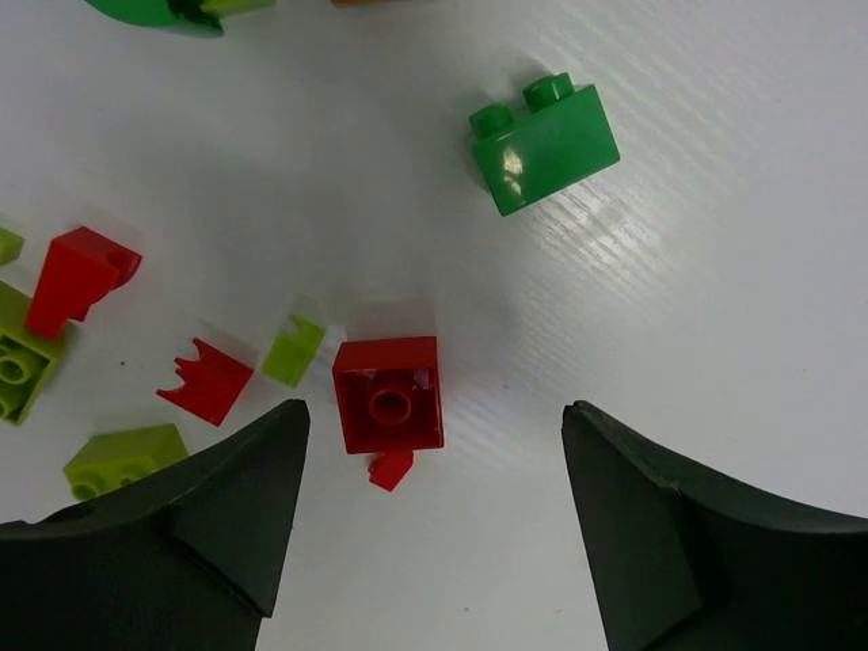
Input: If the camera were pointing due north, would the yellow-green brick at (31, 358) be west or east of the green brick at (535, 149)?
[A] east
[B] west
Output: [B]
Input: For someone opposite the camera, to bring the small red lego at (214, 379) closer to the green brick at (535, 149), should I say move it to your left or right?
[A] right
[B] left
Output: [B]
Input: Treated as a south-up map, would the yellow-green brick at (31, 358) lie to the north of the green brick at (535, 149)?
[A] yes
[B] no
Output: [A]
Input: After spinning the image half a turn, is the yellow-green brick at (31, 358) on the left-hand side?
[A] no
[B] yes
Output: [A]
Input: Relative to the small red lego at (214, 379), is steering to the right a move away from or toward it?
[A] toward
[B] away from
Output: [B]
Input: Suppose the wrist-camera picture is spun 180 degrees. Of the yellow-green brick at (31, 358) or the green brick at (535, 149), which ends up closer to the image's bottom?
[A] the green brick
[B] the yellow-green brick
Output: [A]
